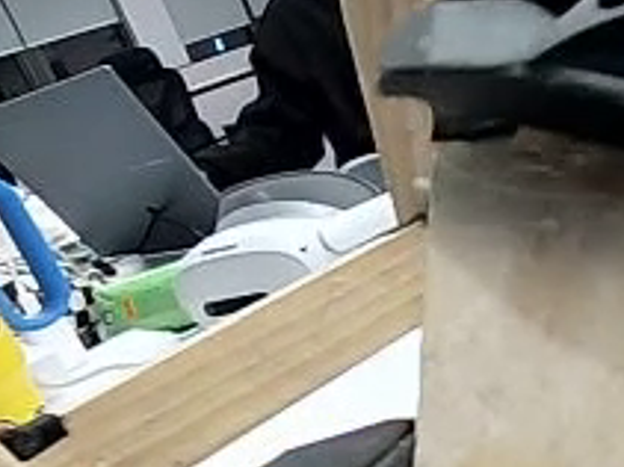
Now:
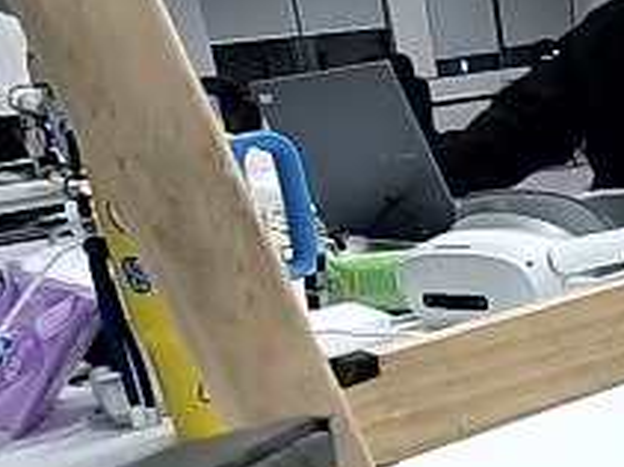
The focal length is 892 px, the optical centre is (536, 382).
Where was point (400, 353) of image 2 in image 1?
[88, 404]
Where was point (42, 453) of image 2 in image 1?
out of view
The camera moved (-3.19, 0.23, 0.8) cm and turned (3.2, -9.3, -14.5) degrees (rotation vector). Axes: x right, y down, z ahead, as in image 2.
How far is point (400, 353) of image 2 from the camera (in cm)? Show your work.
In image 1: (88, 404)
Lens distortion: small
Corrected for the turn = (88, 404) rotated by (-3.2, 9.3, 14.5) degrees = (258, 362)
Parallax in x = 258 − 400 = -142 px
Pixels from centre = 258 − 536 = -278 px
Depth = (focal length × move right − pixels from centre × move ahead) ÷ parallax = (892 × (-3.19) − (-278) × 0.8) ÷ (-142) = (-2845.48 − (-222.4)) ÷ (-142) = -2623.08 ÷ (-142) = 18.5 cm
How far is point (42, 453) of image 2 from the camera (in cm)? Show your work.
In image 1: out of view, so can't triangulate
Estimated depth ≈ 59.2 cm
